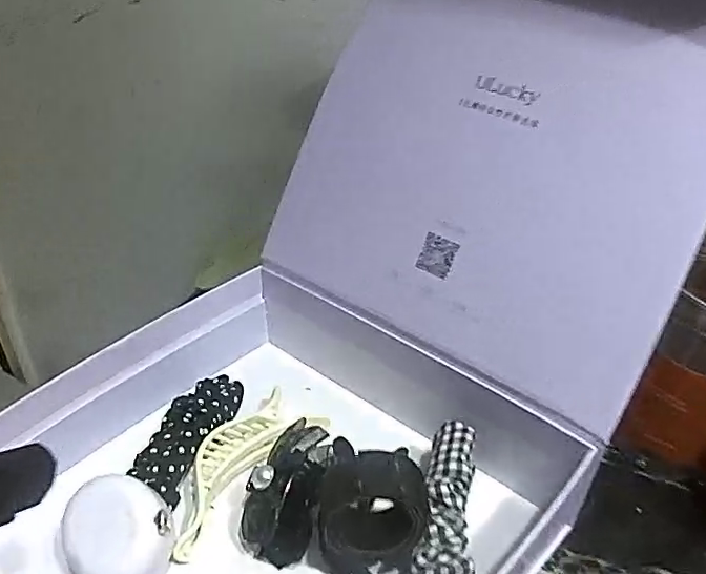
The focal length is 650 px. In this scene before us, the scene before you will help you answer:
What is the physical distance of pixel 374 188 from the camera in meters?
0.342

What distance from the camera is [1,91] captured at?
63.3 cm

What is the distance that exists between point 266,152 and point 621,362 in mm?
370

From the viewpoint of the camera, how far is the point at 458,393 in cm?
31.1

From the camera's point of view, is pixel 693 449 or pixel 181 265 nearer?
pixel 693 449

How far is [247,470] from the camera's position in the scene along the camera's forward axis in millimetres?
320

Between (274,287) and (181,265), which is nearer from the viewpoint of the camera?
(274,287)

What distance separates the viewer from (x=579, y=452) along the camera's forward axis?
269 mm

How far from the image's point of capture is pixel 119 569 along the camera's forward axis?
9.38 inches

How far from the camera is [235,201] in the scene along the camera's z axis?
579 mm

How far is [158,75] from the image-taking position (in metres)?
0.545

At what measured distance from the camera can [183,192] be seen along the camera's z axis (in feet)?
1.960

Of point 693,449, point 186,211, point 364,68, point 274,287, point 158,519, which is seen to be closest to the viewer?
point 158,519

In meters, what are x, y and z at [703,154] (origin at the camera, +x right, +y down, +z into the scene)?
(0.147, -0.064, 0.246)

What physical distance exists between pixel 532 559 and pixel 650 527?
0.093 meters

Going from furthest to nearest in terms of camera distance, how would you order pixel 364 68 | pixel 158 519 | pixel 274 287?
pixel 274 287 → pixel 364 68 → pixel 158 519

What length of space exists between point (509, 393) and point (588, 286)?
0.062m

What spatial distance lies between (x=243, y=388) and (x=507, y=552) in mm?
169

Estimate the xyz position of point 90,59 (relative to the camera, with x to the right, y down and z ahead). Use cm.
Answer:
(-25.2, -22.9, 56.6)

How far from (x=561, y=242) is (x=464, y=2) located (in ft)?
0.476

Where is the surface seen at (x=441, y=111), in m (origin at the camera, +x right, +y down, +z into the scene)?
(0.044, -0.091, 0.323)

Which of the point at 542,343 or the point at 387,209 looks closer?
the point at 542,343

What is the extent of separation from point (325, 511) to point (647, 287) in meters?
0.164
